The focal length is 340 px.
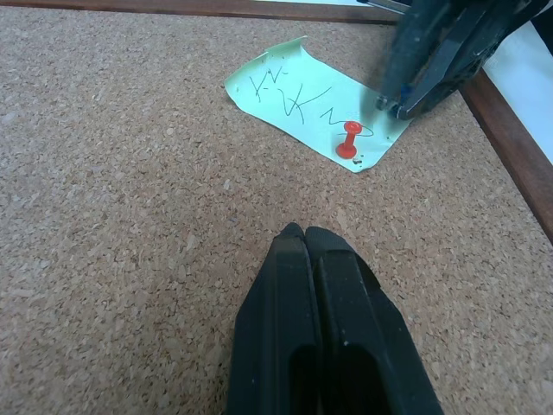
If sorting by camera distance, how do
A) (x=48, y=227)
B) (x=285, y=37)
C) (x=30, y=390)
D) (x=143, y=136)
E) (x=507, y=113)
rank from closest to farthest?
1. (x=30, y=390)
2. (x=48, y=227)
3. (x=143, y=136)
4. (x=507, y=113)
5. (x=285, y=37)

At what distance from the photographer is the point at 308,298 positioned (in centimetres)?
6.6

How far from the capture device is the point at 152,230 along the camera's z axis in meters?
0.108

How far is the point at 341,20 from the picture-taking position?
0.201 meters

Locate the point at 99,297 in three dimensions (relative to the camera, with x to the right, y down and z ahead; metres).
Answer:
(-0.049, 0.024, 0.094)

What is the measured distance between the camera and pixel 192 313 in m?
0.094

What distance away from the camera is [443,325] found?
0.096 metres

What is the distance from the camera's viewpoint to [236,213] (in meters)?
0.114

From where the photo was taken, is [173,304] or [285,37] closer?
[173,304]

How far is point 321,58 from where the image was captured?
17.6cm

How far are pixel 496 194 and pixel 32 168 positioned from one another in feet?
0.561

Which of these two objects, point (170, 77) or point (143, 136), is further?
point (170, 77)

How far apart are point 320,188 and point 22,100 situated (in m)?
0.131

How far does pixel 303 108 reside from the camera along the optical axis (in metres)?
0.150

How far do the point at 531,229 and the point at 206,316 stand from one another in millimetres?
114

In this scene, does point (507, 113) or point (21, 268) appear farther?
point (507, 113)

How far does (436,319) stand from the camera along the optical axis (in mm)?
97

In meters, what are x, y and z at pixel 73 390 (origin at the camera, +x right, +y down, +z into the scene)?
(-0.049, 0.043, 0.081)

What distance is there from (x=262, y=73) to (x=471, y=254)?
11.6 cm

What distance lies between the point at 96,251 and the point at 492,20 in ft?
0.559

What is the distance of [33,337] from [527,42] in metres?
0.297

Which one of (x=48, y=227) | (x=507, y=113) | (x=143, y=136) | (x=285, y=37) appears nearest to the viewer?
(x=48, y=227)

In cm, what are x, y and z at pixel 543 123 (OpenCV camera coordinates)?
(13.2, -4.4, 16.6)
